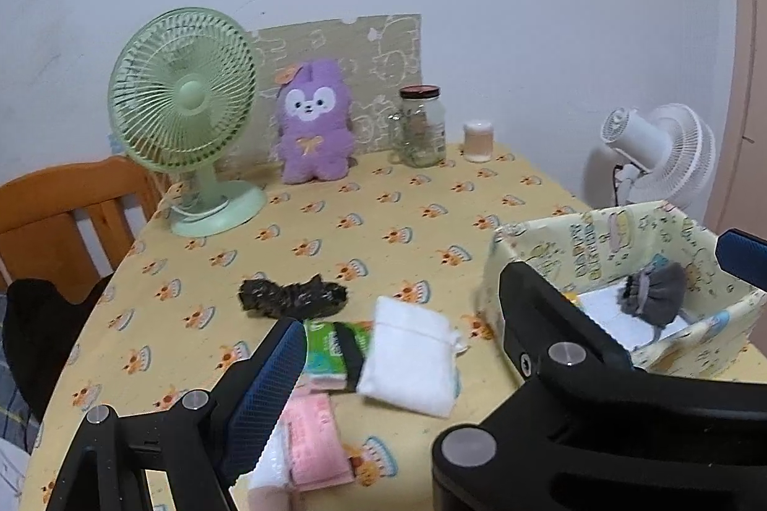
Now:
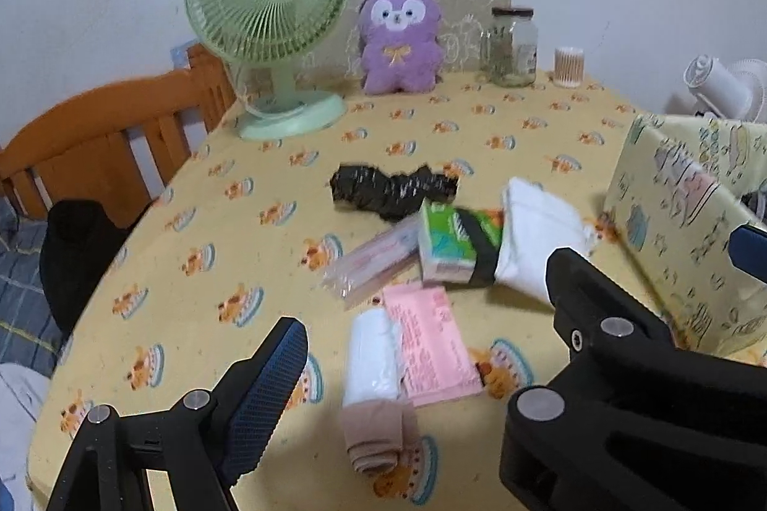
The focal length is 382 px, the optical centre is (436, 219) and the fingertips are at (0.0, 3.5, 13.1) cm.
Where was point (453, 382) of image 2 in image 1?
[330, 473]
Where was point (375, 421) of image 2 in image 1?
[269, 502]
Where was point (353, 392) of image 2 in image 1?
[254, 478]
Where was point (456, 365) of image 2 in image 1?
[333, 460]
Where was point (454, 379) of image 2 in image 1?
[331, 471]
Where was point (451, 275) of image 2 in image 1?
[328, 385]
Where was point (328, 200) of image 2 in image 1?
[238, 308]
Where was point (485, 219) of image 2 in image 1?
[360, 331]
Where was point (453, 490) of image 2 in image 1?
out of view
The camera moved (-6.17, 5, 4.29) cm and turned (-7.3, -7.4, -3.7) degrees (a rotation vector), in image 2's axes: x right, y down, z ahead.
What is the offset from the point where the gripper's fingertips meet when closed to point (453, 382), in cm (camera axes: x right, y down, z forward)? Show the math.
Same point in image 1: (330, 473)
Lens distortion: too large to triangulate
Depth by eye ≈ 19.0 cm
Right of the camera ≈ 0.9 cm
Down from the camera ≈ 8.6 cm
Offset = (right, down, depth) - fingertips = (0.9, 8.6, 19.0) - (0.0, 3.5, 13.1) = (0.9, 5.1, 5.9) cm
Between the fingers? no
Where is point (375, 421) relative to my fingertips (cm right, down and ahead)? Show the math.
Same point in image 1: (269, 502)
Lens distortion: too large to triangulate
Depth by eye ≈ 15.8 cm
Right of the camera ≈ -2.8 cm
Down from the camera ≈ 9.3 cm
Offset = (right, down, depth) - fingertips = (-2.8, 9.3, 15.8) - (0.0, 3.5, 13.1) = (-2.8, 5.8, 2.7) cm
Between the fingers? no
